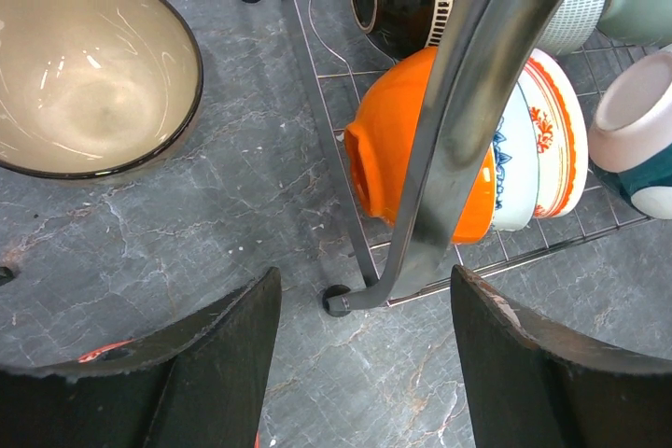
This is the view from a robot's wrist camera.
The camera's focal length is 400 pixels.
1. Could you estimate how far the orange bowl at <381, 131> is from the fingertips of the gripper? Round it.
0.09 metres
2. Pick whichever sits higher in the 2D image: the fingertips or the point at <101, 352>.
the fingertips
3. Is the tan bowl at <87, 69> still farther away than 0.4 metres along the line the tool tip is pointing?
no
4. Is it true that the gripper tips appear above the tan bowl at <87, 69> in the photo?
no
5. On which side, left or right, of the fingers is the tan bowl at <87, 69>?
left
